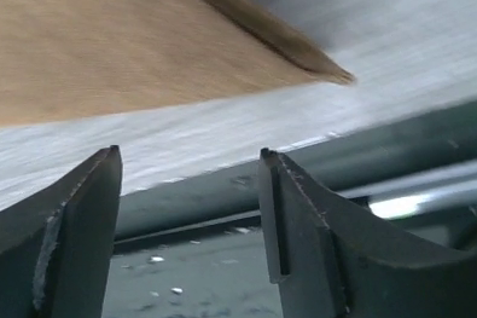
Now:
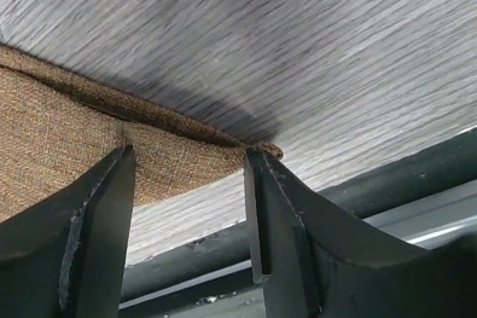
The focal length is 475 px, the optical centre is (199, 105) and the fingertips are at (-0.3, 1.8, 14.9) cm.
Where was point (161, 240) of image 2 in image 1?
[207, 157]
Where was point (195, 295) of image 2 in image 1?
[225, 227]
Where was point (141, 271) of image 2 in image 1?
[181, 198]
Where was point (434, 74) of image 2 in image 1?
out of view
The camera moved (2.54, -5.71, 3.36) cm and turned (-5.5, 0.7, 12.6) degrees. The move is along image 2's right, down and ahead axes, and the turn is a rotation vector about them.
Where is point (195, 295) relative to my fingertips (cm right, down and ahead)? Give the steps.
Same point in image 1: (225, 227)
Lens distortion: small
Without the rotation = (225, 227) rotated by (5.5, -0.7, -12.6) degrees = (239, 172)
Shift in y = 172 - 295 = -123 px
Pixels from centre = 172 - 105 = 67 px
Depth = (focal length * move down - pixels from centre * move ahead) / shift = (475 * (-5.71) - 67 * 3.36) / (-123) = (-2712.25 - 225.12) / (-123) = -2937.37 / (-123) = 23.9 cm
Right of the camera = (x - centre x) * depth / focal length = (195 - 199) * 23.9 / 475 = -0.2 cm
Down from the camera = (y - centre y) * depth / focal length = (295 - 105) * 23.9 / 475 = 9.6 cm
From the fingertips = (right, down, depth) - fingertips = (-0.2, 9.6, 23.9) - (-0.3, 1.8, 14.9) = (0.1, 7.8, 9.0) cm
Is that point where the fingertips would close? no
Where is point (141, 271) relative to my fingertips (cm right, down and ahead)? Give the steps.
Same point in image 1: (181, 198)
Lens distortion: small
Without the rotation = (181, 198) rotated by (5.5, -0.7, -12.6) degrees = (191, 154)
Shift in y = 154 - 271 = -117 px
Pixels from centre = 154 - 105 = 49 px
Depth = (focal length * move down - pixels from centre * move ahead) / shift = (475 * (-5.71) - 49 * 3.36) / (-117) = (-2712.25 - 164.64) / (-117) = -2876.89 / (-117) = 24.6 cm
Right of the camera = (x - centre x) * depth / focal length = (141 - 199) * 24.6 / 475 = -3.0 cm
Down from the camera = (y - centre y) * depth / focal length = (271 - 105) * 24.6 / 475 = 8.6 cm
From the fingertips = (right, down, depth) - fingertips = (-3.0, 8.6, 24.6) - (-0.3, 1.8, 14.9) = (-2.7, 6.8, 9.7) cm
Is that point where the fingertips would close? no
